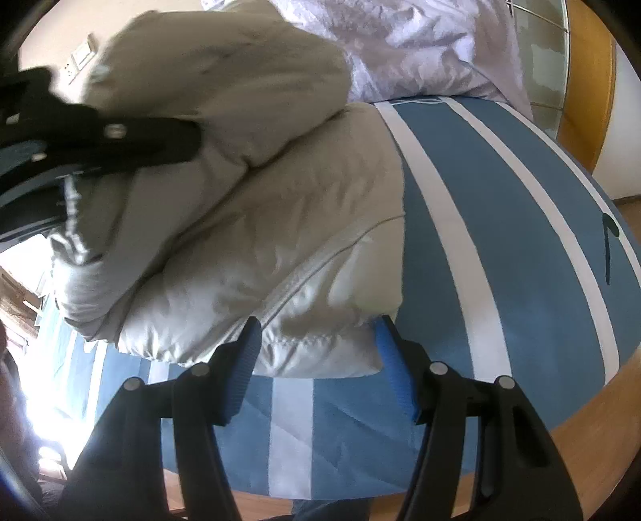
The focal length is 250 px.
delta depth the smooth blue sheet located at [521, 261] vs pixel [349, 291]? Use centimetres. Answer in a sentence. Depth difference is 4.2 cm.
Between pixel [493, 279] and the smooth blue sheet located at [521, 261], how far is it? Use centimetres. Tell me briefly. roughly 3.6 cm
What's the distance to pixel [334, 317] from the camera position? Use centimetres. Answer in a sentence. The camera is 11.2 cm from pixel [334, 317].
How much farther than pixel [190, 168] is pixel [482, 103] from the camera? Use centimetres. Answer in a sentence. Pixel [482, 103] sits 22.5 cm further back.
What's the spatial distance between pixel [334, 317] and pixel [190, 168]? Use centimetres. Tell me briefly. About 9.3 cm.
